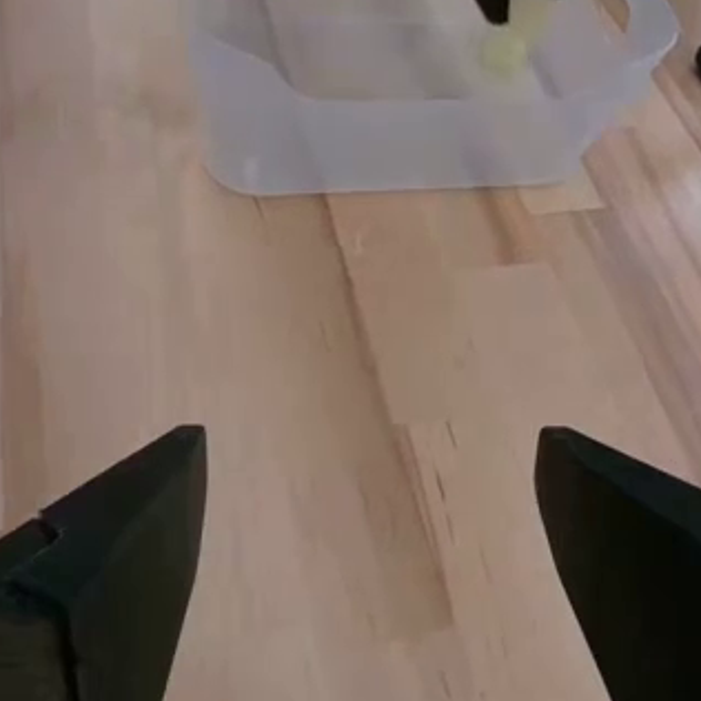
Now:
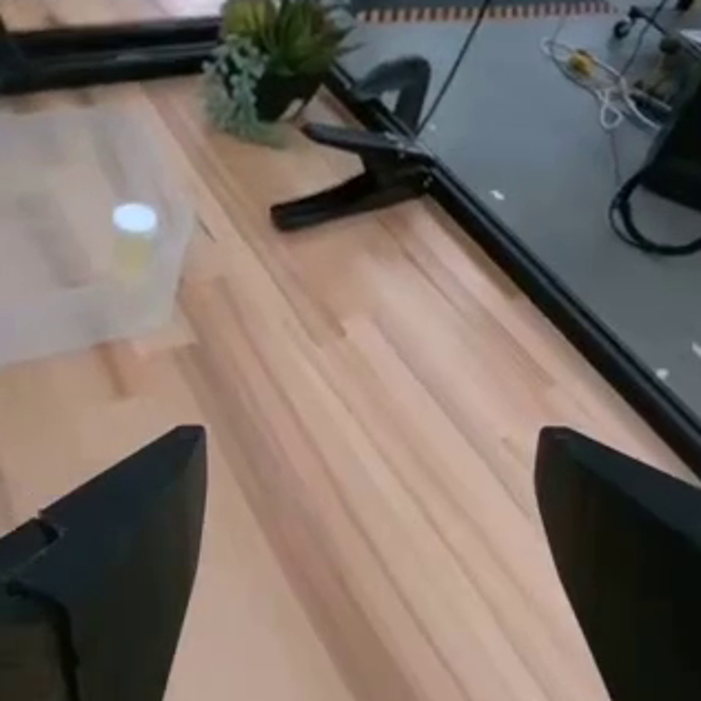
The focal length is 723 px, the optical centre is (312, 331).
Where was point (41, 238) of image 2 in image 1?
[406, 40]
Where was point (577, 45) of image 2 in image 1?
out of view
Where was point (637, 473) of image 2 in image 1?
on the gripper
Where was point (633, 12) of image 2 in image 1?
out of view
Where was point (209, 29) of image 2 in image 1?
out of view
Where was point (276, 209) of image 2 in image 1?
out of view
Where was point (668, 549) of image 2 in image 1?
on the gripper
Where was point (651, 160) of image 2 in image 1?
out of view
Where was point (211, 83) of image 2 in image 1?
out of view
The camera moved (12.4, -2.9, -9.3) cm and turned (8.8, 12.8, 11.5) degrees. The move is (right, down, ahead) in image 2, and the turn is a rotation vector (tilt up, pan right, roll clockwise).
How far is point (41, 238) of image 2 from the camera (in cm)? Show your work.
In image 1: (406, 40)
Lens distortion: small
Corrected for the turn = (406, 40) rotated by (-8.8, -12.8, -11.5) degrees = (197, 165)
Shift in x = 197 - 41 = 156 px
Pixels from centre = 197 - 312 = -115 px
Depth = (focal length × move right - pixels from centre × move ahead) / shift = (723 × 12.4 - (-115) × (-9.3)) / 156 = (8965.2 - 1069.5) / 156 = 7895.7 / 156 = 50.6 cm
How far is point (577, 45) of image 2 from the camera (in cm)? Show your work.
In image 1: out of view, so can't triangulate
Estimated depth ≈ 310.4 cm
